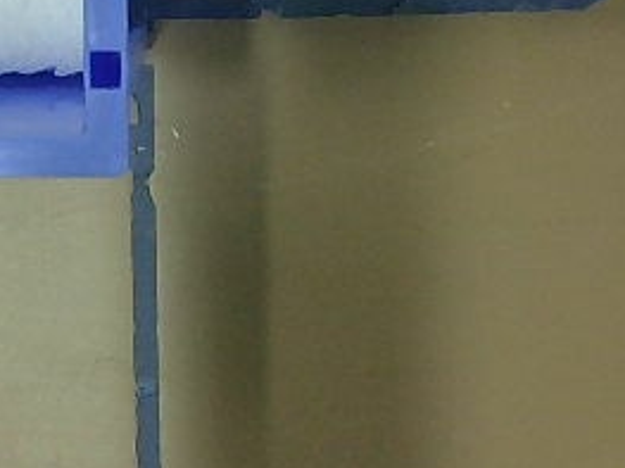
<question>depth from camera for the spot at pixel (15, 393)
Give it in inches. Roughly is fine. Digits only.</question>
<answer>18</answer>
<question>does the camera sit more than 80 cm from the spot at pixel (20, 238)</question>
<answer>no</answer>
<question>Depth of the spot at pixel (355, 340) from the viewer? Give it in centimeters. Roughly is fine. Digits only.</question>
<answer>46</answer>
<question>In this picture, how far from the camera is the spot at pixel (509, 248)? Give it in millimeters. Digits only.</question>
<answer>459</answer>
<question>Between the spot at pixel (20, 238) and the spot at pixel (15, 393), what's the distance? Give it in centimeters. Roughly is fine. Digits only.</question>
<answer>7</answer>
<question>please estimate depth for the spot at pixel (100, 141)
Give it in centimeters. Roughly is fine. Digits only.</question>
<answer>30</answer>
